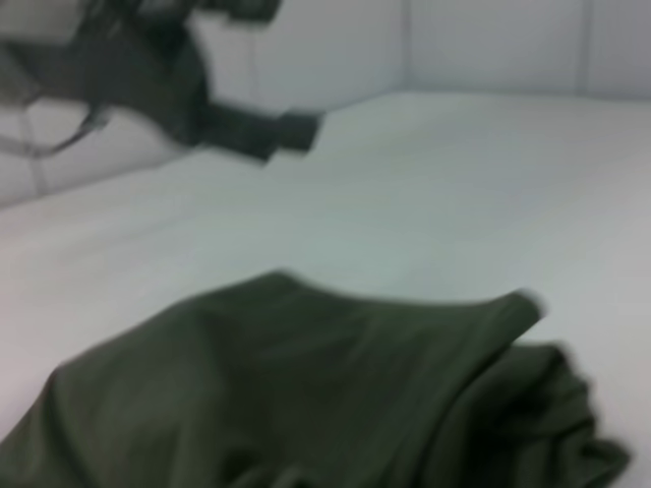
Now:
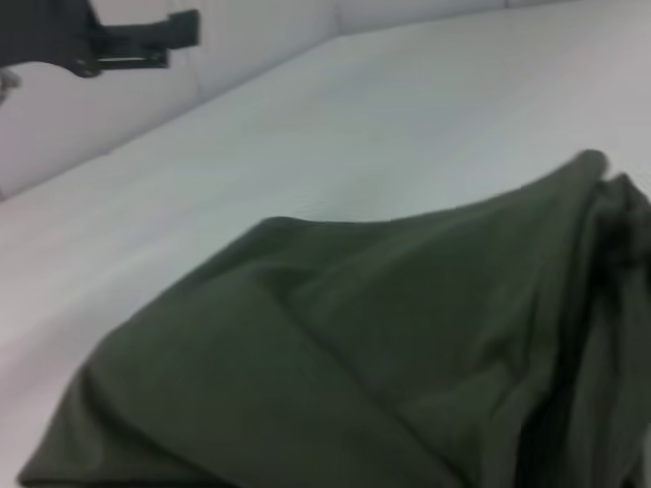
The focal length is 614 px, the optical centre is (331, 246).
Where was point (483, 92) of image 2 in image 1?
[539, 188]
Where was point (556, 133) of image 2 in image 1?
[614, 254]
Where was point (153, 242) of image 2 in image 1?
[173, 283]
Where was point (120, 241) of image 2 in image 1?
[141, 274]
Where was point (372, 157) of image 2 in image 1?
[414, 236]
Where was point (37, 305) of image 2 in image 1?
[41, 329]
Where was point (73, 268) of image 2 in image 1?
[87, 295]
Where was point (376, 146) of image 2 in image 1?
[420, 226]
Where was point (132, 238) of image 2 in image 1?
[154, 273]
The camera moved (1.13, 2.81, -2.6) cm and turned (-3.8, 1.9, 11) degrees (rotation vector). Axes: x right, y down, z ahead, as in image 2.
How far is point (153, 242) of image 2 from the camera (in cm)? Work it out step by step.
Match in image 1: (173, 283)
Lens distortion: small
With the camera's turn undone = (173, 283) rotated by (3.8, -1.9, -11) degrees = (158, 274)
Shift in y = 274 − 242 = 32 px
Pixels from centre = 274 − 246 = 28 px
Depth = (focal length × move down − pixels from centre × move ahead) ÷ shift = (614 × 2.81 − 28 × (-2.6)) ÷ 32 = (1725.34 − (-72.8)) ÷ 32 = 1798.14 ÷ 32 = 56.2 cm
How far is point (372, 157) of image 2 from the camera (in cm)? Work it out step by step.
Match in image 1: (414, 236)
Lens distortion: small
With the camera's turn undone = (414, 236) rotated by (3.8, -1.9, -11) degrees = (386, 182)
Shift in y = 182 − 157 = 25 px
Pixels from centre = 182 − 246 = -64 px
Depth = (focal length × move down − pixels from centre × move ahead) ÷ shift = (614 × 2.81 − (-64) × (-2.6)) ÷ 25 = (1725.34 − 166.4) ÷ 25 = 1558.94 ÷ 25 = 62.4 cm
